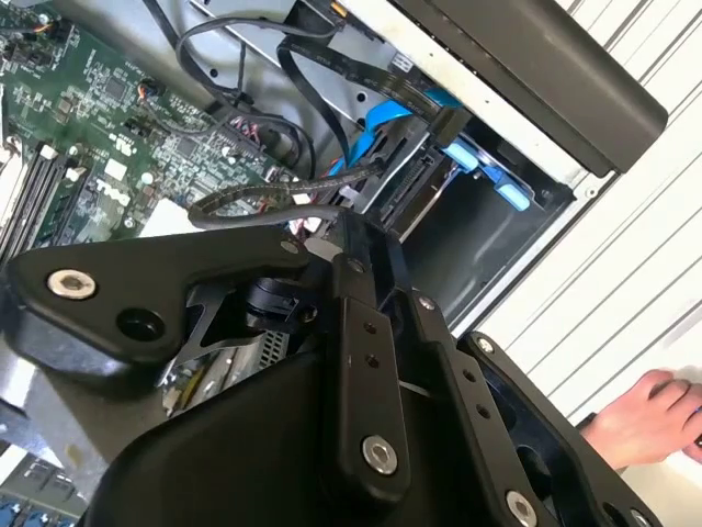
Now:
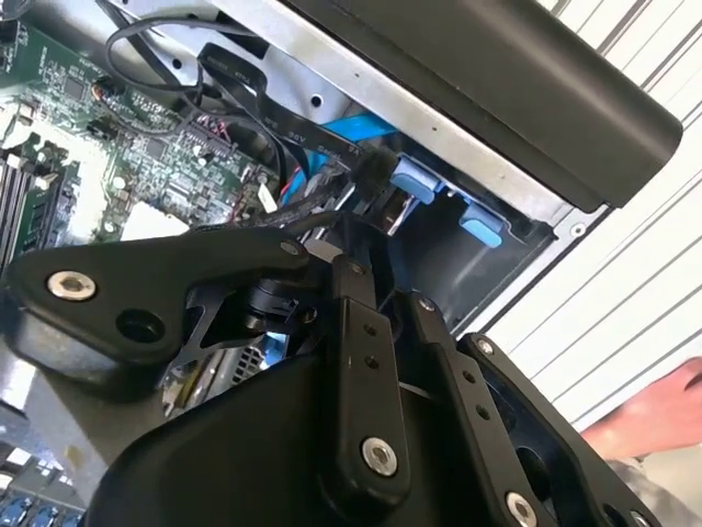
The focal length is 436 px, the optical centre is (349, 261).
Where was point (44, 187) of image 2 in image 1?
[74, 178]
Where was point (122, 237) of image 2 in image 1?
[140, 234]
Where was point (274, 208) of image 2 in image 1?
[306, 198]
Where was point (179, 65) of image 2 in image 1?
[215, 74]
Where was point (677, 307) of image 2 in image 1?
[643, 309]
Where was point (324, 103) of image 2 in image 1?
[367, 100]
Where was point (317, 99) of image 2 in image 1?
[362, 95]
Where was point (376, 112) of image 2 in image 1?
[445, 86]
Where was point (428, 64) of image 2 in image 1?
[487, 48]
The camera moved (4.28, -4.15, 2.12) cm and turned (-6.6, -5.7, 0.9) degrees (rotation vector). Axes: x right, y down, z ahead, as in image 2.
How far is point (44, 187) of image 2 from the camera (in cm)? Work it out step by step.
In image 1: (74, 178)
Lens distortion: small
With the camera's turn undone = (74, 178) rotated by (6.6, 5.7, -0.9) degrees = (123, 135)
Shift in x = 123 − 44 = 79 px
Pixels from centre = 123 − 349 = -226 px
Depth = (focal length × move right − pixels from centre × move ahead) ÷ shift = (436 × 4.28 − (-226) × 2.12) ÷ 79 = (1866.08 − (-479.12)) ÷ 79 = 2345.2 ÷ 79 = 29.7 cm
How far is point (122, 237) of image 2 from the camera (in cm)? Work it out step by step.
In image 1: (140, 234)
Lens distortion: small
With the camera's turn undone = (140, 234) rotated by (6.6, 5.7, -0.9) degrees = (188, 188)
Shift in x = 188 − 122 = 66 px
Pixels from centre = 188 − 349 = -161 px
Depth = (focal length × move right − pixels from centre × move ahead) ÷ shift = (436 × 4.28 − (-161) × 2.12) ÷ 66 = (1866.08 − (-341.32)) ÷ 66 = 2207.4 ÷ 66 = 33.4 cm
